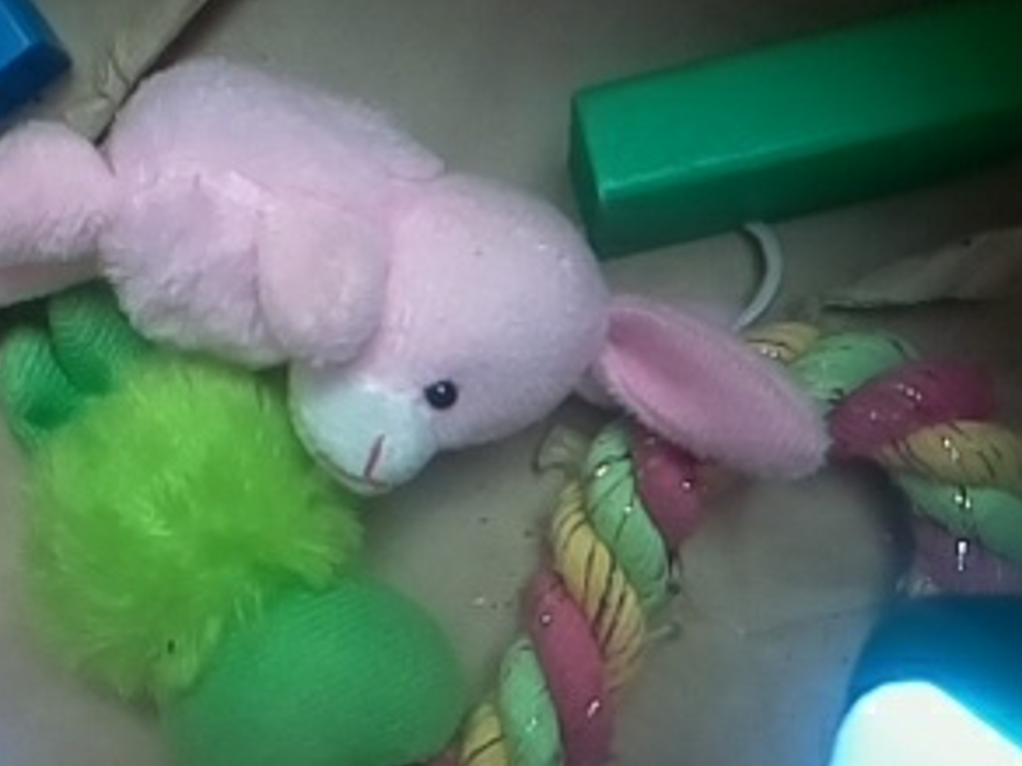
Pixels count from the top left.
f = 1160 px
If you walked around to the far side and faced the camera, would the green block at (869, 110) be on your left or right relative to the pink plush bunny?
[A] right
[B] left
B
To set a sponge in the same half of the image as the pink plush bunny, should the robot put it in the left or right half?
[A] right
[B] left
B
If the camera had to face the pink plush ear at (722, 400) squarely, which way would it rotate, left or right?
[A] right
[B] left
A
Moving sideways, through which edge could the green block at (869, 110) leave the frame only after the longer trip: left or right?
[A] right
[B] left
B
